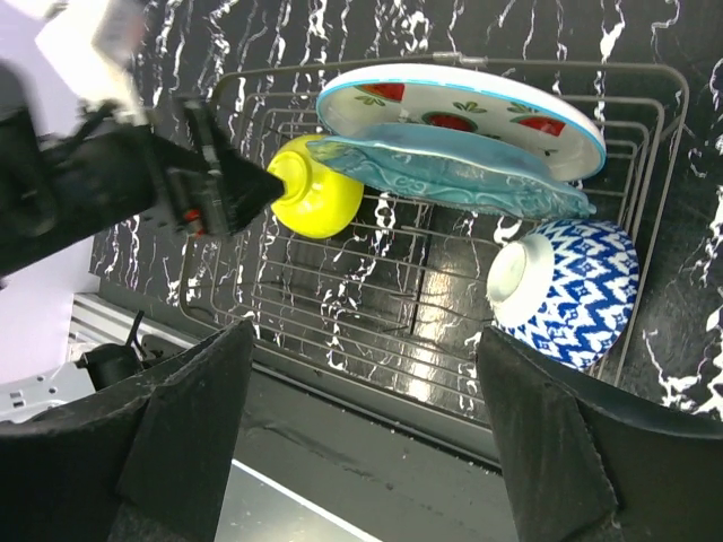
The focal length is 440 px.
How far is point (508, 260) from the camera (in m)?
0.31
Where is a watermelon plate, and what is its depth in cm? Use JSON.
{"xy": [452, 107], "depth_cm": 29.1}
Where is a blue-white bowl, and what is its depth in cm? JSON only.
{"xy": [571, 291], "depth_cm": 27.2}
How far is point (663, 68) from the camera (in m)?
0.35
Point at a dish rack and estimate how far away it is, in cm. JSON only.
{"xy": [670, 124], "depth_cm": 35.1}
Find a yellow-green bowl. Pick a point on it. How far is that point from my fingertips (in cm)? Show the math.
Where the fingertips would meet: pixel (360, 333), depth ≈ 14.9 cm
Yellow-green bowl: pixel (322, 195), depth ≈ 43.2 cm
Ahead = object depth - fingertip depth = 43.2 - 14.9 = 28.3 cm
Right of the fingertips ≈ -4.0 cm
Down from the fingertips ≈ -9.7 cm
Distance = sqrt(ahead^2 + right^2 + down^2) = sqrt(28.3^2 + (-4.0)^2 + (-9.7)^2) = 30.2 cm
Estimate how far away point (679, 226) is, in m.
0.35
